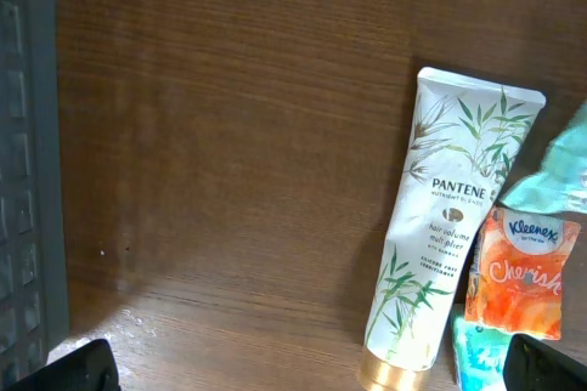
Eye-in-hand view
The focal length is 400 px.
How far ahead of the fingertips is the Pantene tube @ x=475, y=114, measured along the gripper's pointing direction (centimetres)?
Close to 16.7 cm.
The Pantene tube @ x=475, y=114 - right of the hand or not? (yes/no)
Yes
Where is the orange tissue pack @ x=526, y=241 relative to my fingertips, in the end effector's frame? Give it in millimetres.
The gripper should go 130 mm right, 44 mm down and 138 mm forward.
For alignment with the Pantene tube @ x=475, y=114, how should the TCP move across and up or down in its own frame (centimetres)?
In the gripper's own frame, pointing the fingers straight at the Pantene tube @ x=475, y=114 calls for a shift of 9.7 cm right and 2.5 cm up.
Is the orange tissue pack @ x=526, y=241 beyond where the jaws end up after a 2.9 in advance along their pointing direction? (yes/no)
Yes
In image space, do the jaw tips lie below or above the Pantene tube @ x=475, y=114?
In the frame, the jaw tips are below the Pantene tube @ x=475, y=114.
